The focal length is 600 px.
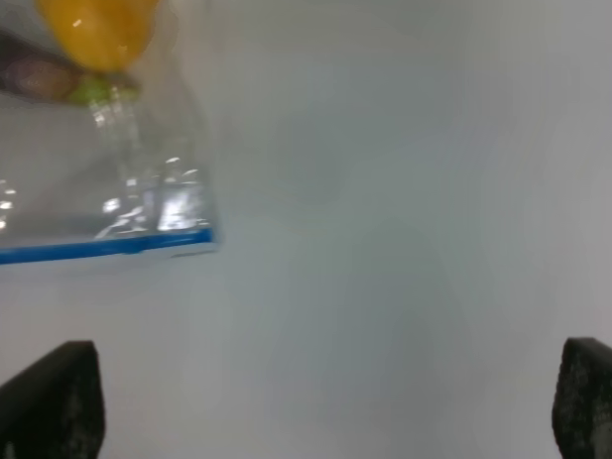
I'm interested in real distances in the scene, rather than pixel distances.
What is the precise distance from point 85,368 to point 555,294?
31.8cm

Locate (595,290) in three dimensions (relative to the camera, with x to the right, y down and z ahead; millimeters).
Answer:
(173, 37, 364)

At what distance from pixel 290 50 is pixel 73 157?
17.7cm

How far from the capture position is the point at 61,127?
1.498 ft

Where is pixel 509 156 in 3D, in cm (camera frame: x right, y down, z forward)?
(13.2, -4.8, 39.4)

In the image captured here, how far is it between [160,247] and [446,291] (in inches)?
7.75

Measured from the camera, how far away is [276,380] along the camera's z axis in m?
0.387

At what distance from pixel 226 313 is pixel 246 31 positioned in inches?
8.22

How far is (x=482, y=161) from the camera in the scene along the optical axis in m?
0.396

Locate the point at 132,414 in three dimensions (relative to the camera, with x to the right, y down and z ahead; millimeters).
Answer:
(-114, 122, 402)

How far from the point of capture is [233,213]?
41.9 centimetres

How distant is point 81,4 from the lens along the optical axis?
1.324 ft

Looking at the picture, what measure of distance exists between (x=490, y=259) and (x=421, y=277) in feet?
0.145

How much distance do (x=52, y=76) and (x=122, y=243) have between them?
0.138 metres

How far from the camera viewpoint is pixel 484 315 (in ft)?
1.223

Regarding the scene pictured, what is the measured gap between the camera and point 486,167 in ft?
1.294

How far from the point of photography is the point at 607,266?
0.366 m

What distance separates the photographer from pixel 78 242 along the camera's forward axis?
434mm
